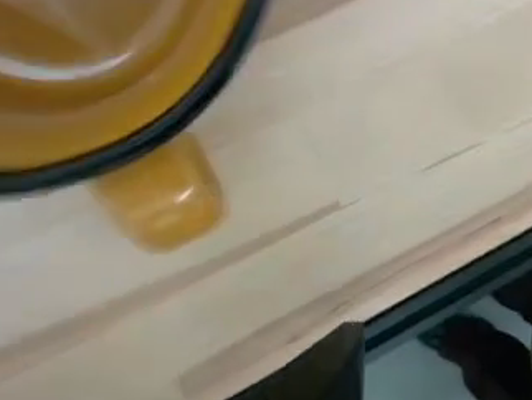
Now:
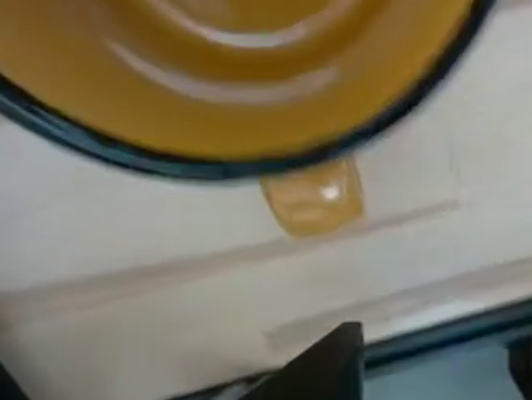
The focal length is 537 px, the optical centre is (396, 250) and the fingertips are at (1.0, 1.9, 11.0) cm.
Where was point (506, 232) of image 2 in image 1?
[392, 223]
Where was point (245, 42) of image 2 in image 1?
[89, 69]
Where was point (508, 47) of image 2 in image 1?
[337, 46]
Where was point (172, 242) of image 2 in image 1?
[50, 301]
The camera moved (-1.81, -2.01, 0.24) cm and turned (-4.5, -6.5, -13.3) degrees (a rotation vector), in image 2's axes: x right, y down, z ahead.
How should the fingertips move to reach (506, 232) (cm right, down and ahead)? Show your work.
In image 1: (392, 223)
Lens distortion: small
With the camera's turn undone = (392, 223) rotated by (4.5, 6.5, 13.3) degrees = (464, 187)
Parallax in y = 187 - 232 = -45 px
Pixels from centre = 187 - 250 = -63 px
Depth = (focal length * move down - pixels from centre * move ahead) / parallax = (537 * (-2.01) - (-63) * 0.24) / (-45) = (-1079.37 - (-15.12)) / (-45) = -1064.25 / (-45) = 23.6 cm
Right of the camera = (x - centre x) * depth / focal length = (506 - 396) * 23.6 / 537 = 4.8 cm
Down from the camera = (y - centre y) * depth / focal length = (232 - 250) * 23.6 / 537 = -0.8 cm
Offset = (right, down, depth) - fingertips = (4.8, -0.8, 23.6) - (1.0, 1.9, 11.0) = (3.8, -2.7, 12.6) cm
Between the fingers? no
